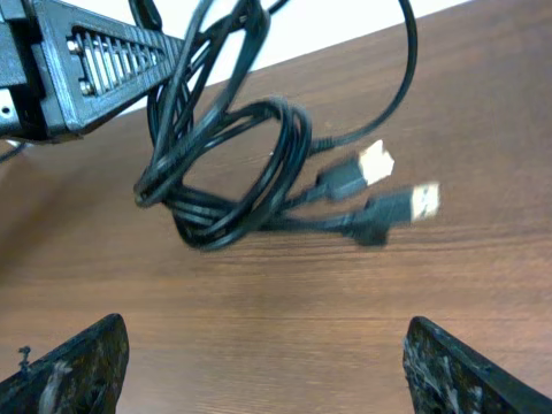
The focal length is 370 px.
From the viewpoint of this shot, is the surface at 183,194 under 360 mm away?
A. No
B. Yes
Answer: B
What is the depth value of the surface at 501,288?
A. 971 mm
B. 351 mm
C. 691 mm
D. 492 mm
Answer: B
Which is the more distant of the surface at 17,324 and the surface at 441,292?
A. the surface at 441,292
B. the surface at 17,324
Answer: B
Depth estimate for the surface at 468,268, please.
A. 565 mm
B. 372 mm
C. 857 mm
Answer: B
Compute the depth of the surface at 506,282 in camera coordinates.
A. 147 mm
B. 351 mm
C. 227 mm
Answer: B
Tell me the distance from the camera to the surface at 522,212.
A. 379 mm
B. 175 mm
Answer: A
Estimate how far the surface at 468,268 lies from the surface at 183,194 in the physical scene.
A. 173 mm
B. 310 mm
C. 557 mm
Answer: B
